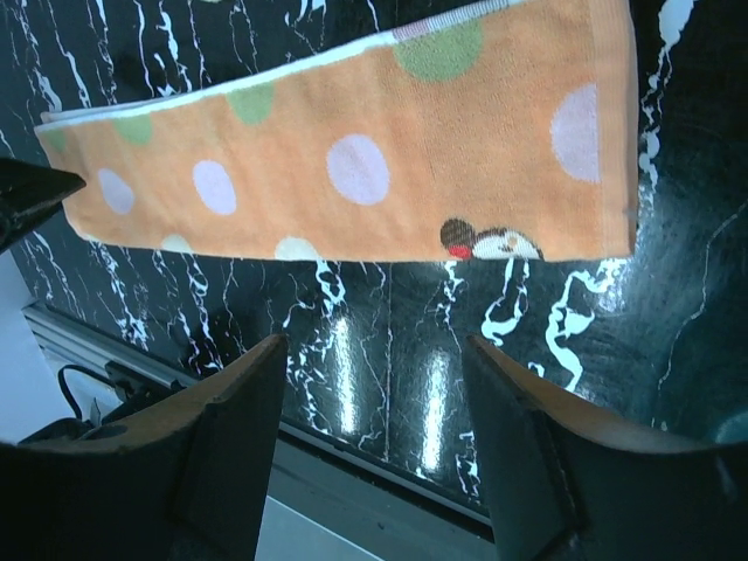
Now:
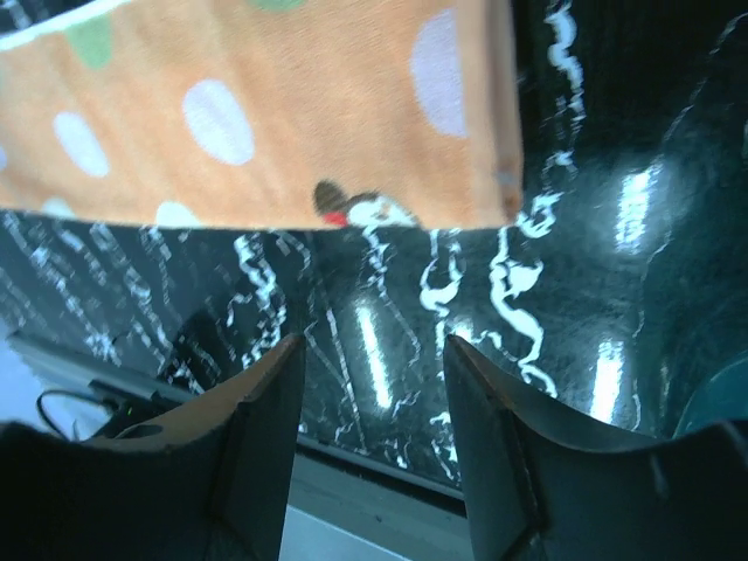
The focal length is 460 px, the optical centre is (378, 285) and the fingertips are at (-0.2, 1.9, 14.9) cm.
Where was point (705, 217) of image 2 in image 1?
[734, 298]
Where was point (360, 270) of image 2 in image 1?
[431, 297]
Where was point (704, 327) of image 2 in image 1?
[718, 382]
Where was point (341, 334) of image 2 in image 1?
[395, 349]
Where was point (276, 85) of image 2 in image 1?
[421, 139]
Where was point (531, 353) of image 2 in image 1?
[569, 385]
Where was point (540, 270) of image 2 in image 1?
[592, 319]
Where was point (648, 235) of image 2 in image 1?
[685, 304]
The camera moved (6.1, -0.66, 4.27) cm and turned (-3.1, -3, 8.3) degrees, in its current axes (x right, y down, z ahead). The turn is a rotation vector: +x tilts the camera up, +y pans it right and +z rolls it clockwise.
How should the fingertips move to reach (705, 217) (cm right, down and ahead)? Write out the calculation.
Same point in image 1: (734, 298)
Lens distortion: small
Corrected for the turn = (734, 298) rotated by (3.1, 3, -8.3) degrees = (771, 217)
Parallax in x = 771 - 705 = 66 px
Pixels from centre = 771 - 378 = 393 px
Depth = (focal length * move right - pixels from centre * move ahead) / parallax = (460 * 6.1 - 393 * 4.27) / 66 = (2806 - 1678.11) / 66 = 1127.89 / 66 = 17.1 cm
Right of the camera ~ 12.3 cm
Down from the camera ~ -2.6 cm
From the fingertips = (right, down, depth) - fingertips = (12.3, -2.6, 17.1) - (-0.2, 1.9, 14.9) = (12.5, -4.5, 2.2) cm
Would the fingertips close on that exact spot? no
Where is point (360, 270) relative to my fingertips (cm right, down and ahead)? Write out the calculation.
Same point in image 1: (431, 297)
Lens distortion: small
Corrected for the turn = (431, 297) rotated by (3.1, 3, -8.3) degrees = (455, 263)
Parallax in x = 455 - 360 = 95 px
Pixels from centre = 455 - 378 = 77 px
Depth = (focal length * move right - pixels from centre * move ahead) / parallax = (460 * 6.1 - 77 * 4.27) / 95 = (2806 - 328.79) / 95 = 2477.21 / 95 = 26.1 cm
Right of the camera = (x - centre x) * depth / focal length = (360 - 378) * 26.1 / 460 = -1.0 cm
Down from the camera = (y - centre y) * depth / focal length = (270 - 285) * 26.1 / 460 = -0.9 cm
From the fingertips = (right, down, depth) - fingertips = (-1.0, -0.9, 26.1) - (-0.2, 1.9, 14.9) = (-0.8, -2.8, 11.2) cm
Would the fingertips close on that exact spot? no
